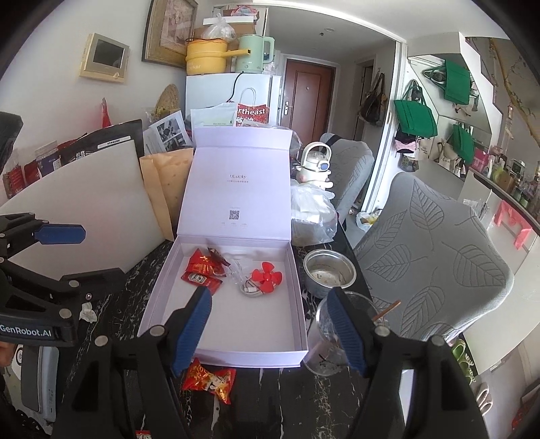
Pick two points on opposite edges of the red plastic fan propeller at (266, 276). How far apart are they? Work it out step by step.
True size ≈ 4.1 cm
Opposite edges: (259, 269), (275, 285)
Size in pixels = √((275 − 259)² + (285 − 269)²) = 23 px
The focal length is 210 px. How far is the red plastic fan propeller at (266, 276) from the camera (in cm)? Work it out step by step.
Depth = focal length × true size ÷ size in pixels = 210 × 4.1 ÷ 23 = 37.4 cm
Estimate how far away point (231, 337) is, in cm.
28.6
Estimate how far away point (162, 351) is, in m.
0.063
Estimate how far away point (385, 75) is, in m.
1.442
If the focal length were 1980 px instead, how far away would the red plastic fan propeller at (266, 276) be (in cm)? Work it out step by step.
Depth = focal length × true size ÷ size in pixels = 1980 × 4.1 ÷ 23 = 353.0 cm
